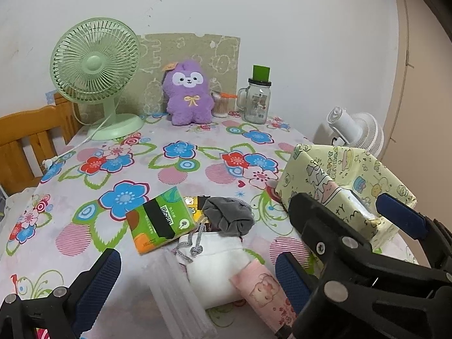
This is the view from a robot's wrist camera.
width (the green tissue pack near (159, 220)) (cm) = 7.2
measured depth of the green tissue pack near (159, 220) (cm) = 21.7
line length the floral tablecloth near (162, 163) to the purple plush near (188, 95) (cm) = 25.4
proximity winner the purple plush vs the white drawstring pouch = white drawstring pouch
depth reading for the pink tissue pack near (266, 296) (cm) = 16.8
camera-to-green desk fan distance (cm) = 32.1
